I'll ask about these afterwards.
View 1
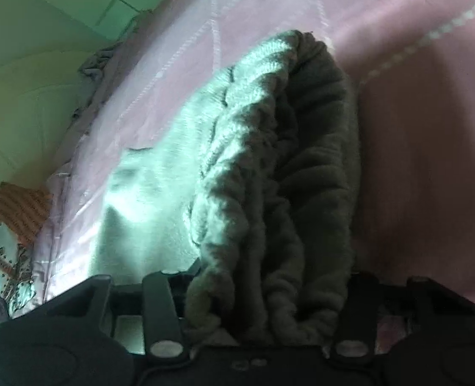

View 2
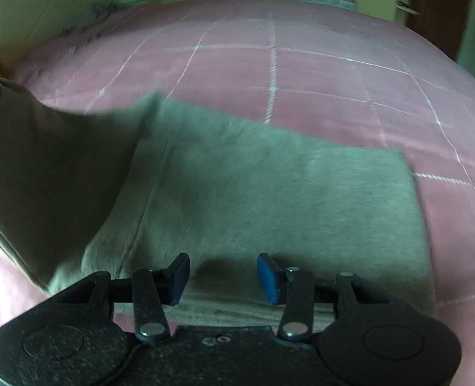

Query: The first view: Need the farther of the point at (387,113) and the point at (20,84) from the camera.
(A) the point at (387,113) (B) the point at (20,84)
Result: (B)
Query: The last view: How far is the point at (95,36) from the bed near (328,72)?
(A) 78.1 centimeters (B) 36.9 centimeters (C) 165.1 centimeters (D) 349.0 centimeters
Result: (A)
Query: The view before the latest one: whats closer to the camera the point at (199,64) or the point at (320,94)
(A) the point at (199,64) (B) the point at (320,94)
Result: (B)
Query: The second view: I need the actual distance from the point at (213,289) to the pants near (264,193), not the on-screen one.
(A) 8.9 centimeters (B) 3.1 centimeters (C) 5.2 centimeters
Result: (A)
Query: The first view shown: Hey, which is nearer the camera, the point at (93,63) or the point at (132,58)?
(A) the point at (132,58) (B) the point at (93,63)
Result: (A)
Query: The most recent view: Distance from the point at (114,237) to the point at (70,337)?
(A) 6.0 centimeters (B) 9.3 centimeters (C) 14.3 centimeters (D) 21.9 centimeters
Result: (C)
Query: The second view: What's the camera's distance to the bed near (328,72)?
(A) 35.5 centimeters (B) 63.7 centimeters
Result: (A)
